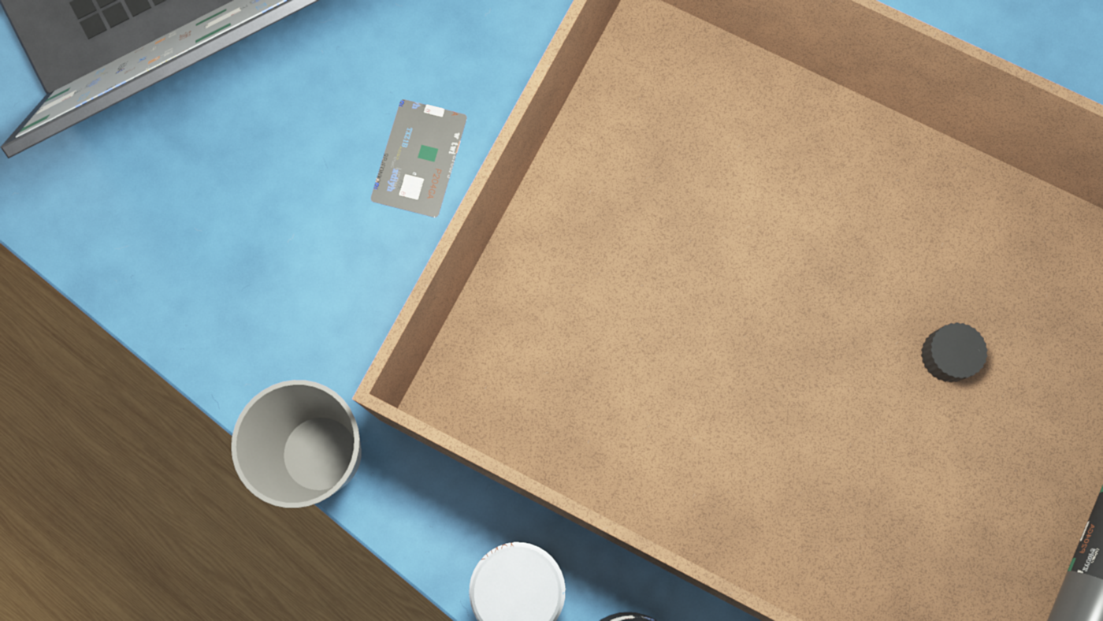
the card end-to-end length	9 cm
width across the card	5 cm
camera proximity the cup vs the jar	the jar
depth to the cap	81 cm
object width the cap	5 cm
